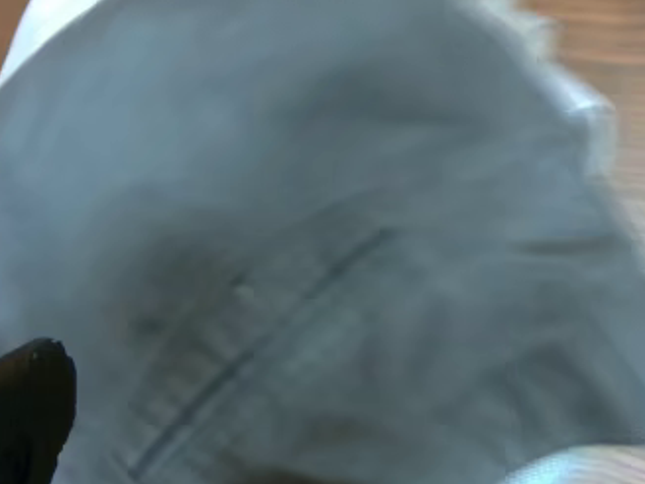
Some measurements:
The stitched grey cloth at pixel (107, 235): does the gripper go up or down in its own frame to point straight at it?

down

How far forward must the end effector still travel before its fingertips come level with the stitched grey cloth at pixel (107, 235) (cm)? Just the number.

14.2

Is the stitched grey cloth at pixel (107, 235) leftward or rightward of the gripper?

left

